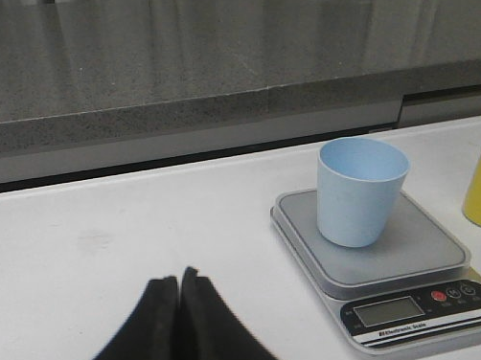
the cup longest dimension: 10.1 cm
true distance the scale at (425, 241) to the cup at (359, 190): 10.5 cm
